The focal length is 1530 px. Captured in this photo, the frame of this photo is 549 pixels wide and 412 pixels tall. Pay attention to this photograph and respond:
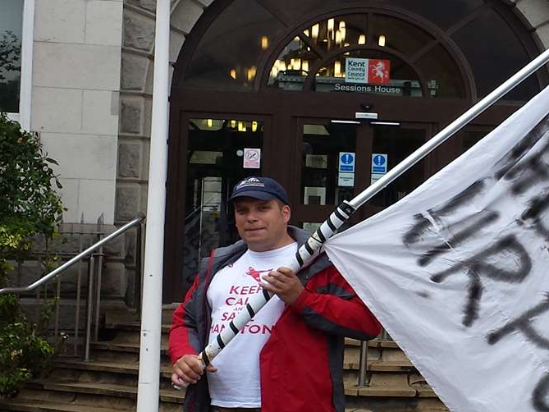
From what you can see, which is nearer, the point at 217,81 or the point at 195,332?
the point at 195,332

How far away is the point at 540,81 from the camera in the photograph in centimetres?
1660

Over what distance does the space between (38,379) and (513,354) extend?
867 centimetres

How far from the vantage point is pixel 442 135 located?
518cm

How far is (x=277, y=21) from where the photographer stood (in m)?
16.3

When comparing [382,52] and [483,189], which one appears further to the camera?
[382,52]

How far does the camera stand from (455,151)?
647 inches

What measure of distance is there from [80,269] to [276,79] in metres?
3.09

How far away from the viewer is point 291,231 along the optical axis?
6.06 meters

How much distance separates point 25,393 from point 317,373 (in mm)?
8116

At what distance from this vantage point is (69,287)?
1484 cm

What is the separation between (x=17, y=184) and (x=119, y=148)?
219 cm

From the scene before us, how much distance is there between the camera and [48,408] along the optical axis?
12.8 metres

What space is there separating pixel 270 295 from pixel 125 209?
33.3 ft

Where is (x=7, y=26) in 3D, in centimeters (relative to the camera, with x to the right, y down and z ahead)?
(-266, -179, 1557)

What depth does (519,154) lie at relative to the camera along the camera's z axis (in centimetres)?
568

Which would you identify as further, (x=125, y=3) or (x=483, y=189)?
(x=125, y=3)

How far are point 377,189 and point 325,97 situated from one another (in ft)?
36.5

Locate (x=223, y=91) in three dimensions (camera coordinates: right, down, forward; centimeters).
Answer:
(-53, -120, 1610)

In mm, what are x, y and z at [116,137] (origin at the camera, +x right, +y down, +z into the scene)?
(-1573, -682, 15423)

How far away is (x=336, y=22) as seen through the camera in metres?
16.4
